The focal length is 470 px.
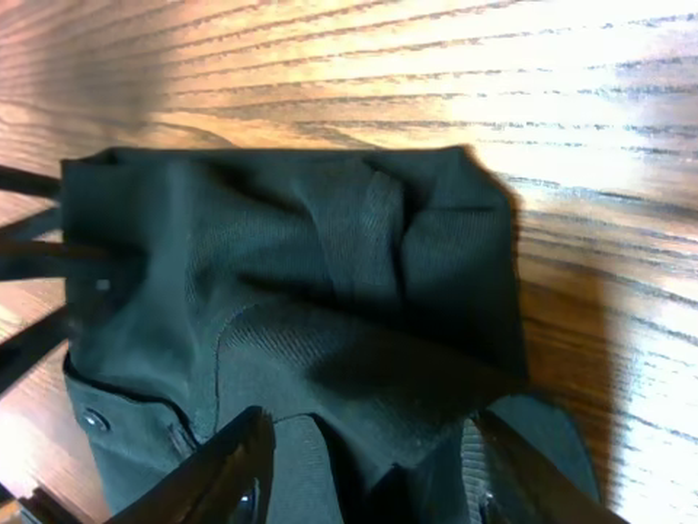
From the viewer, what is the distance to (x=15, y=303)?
372mm

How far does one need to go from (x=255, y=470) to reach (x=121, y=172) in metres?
0.153

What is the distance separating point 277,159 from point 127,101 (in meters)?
0.097

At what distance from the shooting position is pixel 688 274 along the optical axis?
116mm

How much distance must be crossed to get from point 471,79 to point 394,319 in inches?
2.92

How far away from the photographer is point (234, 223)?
0.163m

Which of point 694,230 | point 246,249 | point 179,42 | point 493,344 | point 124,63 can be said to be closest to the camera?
point 694,230

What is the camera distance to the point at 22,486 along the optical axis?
0.507 metres

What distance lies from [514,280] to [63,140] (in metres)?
0.253

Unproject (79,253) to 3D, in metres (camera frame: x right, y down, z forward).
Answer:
(-0.092, -0.003, 0.164)

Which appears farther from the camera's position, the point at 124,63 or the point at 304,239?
the point at 124,63

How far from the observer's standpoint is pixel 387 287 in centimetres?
14.4

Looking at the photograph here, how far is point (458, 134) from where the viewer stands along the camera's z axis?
14.0cm

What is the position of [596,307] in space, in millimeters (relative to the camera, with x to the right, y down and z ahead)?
(71, 13, 132)

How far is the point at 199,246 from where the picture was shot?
0.542 ft

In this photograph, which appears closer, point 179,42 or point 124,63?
point 179,42

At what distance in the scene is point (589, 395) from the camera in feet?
0.458

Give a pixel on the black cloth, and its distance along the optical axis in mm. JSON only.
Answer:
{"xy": [313, 277], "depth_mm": 157}
